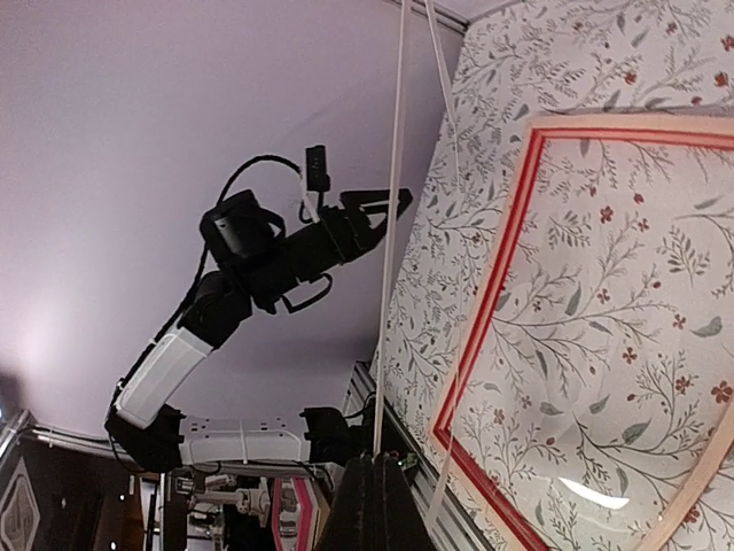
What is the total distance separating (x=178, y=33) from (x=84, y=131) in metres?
0.232

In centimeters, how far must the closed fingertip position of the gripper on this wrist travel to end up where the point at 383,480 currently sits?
1.6

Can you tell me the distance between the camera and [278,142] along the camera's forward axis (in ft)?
2.109

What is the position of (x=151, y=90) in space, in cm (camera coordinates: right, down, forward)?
(-36.8, -31.0, 54.2)

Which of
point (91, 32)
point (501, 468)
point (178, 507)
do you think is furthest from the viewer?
point (178, 507)

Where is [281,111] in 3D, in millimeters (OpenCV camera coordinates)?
(-153, -280, 629)

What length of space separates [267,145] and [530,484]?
632mm

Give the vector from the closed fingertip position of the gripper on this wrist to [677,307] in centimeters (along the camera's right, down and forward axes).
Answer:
(24.5, -2.5, 15.2)

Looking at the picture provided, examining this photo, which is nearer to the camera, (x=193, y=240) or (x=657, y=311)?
(x=657, y=311)

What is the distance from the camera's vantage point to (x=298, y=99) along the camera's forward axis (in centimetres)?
63.2

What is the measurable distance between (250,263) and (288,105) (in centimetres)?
35.1

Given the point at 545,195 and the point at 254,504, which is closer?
the point at 545,195

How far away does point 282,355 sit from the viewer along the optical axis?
75.3cm

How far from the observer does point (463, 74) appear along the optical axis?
0.615 meters

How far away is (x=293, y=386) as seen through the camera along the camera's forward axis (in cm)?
78.0

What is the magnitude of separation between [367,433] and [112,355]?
20.02 inches

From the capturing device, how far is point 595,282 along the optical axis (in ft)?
1.078

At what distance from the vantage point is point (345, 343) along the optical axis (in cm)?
79.1

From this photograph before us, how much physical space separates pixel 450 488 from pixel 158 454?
0.398m

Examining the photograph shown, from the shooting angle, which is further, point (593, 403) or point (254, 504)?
point (254, 504)

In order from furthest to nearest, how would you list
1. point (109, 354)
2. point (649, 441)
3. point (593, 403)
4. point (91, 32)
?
point (109, 354), point (91, 32), point (593, 403), point (649, 441)

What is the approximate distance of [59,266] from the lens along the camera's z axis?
0.559 m

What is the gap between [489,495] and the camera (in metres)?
0.380

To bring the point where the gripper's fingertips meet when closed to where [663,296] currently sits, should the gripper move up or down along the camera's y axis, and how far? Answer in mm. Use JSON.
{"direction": "up", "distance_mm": 33}

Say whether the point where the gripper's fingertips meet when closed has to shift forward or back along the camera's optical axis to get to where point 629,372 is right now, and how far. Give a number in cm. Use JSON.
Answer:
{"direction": "forward", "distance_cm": 18.3}

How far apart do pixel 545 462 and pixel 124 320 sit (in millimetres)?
709

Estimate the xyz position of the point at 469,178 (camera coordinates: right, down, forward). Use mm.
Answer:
(149, -141, 558)
